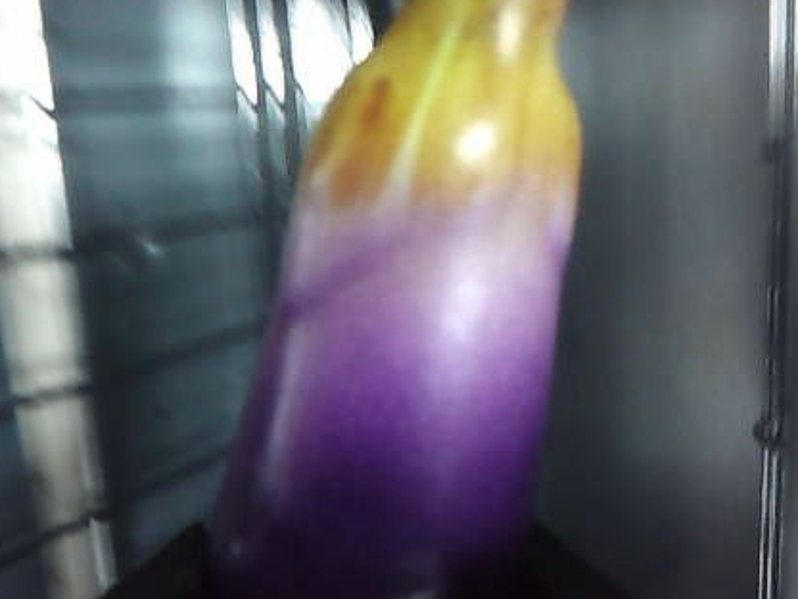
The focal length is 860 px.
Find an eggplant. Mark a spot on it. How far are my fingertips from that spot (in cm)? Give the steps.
Where the fingertips would meet: pixel (361, 548), depth ≈ 12.3 cm
Eggplant: pixel (375, 505), depth ≈ 9.2 cm
Forward = object depth − fingertip depth = 9.2 − 12.3 = -3.1 cm
Right of the fingertips ≈ 0.1 cm
Down from the fingertips ≈ -1.2 cm
Total distance = √(forward² + right² + down²) = √((-3.1)² + 0.1² + (-1.2)²) = 3.3 cm
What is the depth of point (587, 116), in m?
0.26
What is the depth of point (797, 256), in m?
0.13
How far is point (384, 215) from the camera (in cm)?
9.5
